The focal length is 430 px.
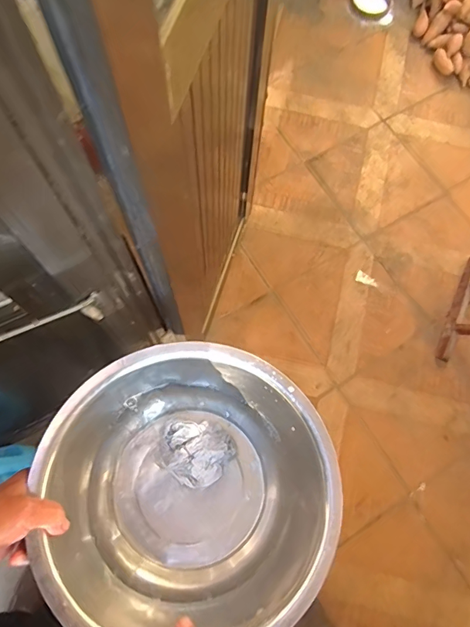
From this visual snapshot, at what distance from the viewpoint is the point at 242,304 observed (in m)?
1.156

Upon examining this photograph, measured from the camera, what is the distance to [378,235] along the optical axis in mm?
1218

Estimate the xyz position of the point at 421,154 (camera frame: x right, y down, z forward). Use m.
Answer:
(0.570, -0.483, 1.320)

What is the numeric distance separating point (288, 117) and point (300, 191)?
269 mm

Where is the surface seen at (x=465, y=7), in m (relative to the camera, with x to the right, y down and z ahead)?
(0.718, -0.951, 1.363)

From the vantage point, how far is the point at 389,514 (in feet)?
3.246

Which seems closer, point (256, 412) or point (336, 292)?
point (256, 412)

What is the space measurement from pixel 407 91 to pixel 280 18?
479 mm

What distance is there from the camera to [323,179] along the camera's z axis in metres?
1.299

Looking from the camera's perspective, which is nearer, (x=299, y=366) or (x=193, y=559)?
(x=193, y=559)

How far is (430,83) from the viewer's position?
1.409 metres

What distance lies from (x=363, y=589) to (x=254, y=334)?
637 mm

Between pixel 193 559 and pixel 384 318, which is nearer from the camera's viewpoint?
pixel 193 559

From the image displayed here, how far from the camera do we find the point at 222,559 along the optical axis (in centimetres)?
54.9

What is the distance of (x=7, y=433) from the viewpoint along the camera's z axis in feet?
3.119

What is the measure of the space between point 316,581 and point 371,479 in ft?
2.009

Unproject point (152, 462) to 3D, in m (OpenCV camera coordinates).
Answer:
(-0.113, 0.204, 0.578)

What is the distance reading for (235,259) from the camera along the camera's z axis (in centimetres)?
120.6

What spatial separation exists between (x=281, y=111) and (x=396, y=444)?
104.6 centimetres

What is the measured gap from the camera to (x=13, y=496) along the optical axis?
0.437m

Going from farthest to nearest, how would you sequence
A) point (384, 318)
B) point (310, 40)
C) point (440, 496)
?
point (310, 40), point (384, 318), point (440, 496)

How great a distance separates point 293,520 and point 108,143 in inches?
18.94

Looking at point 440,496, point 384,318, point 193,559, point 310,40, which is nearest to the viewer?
point 193,559
